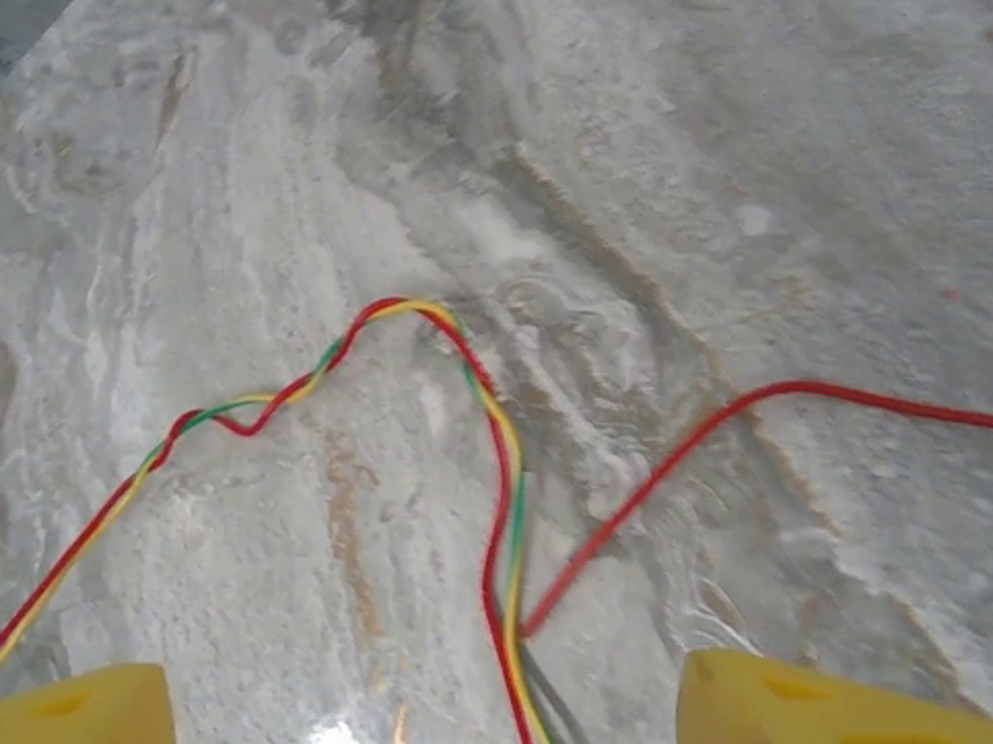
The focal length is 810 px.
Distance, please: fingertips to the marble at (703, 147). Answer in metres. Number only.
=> 0.219
